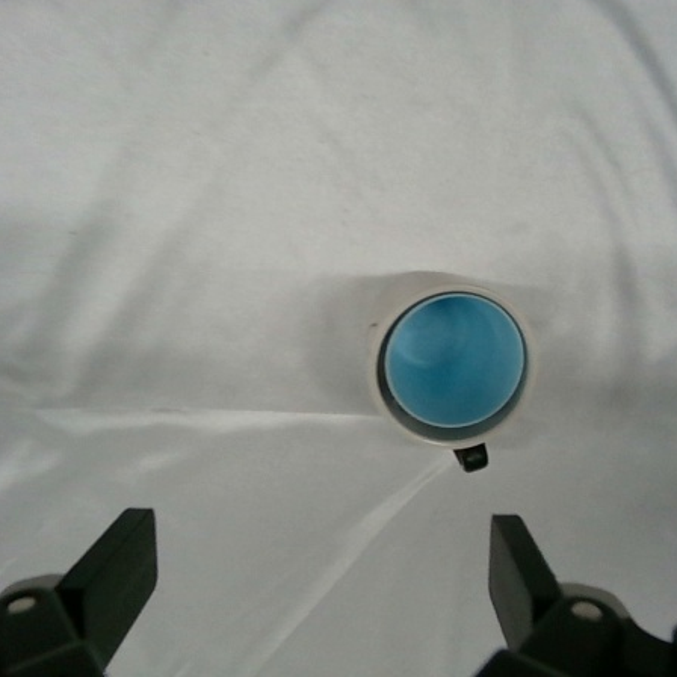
Input: What's the along-axis gap between the gripper tips and the cup (cm)? Use a full sentence.
Output: The forward offset of the cup from the gripper's fingertips along the gripper's axis is 17 centimetres.
Input: What lateral and vertical jog brings the TCP onto the line toward the cup (cm)? Use a full sentence.
Output: In the plane perpendicular to the gripper's axis, the tool must move to align with the cup by 7 centimetres to the right and 0 centimetres up.
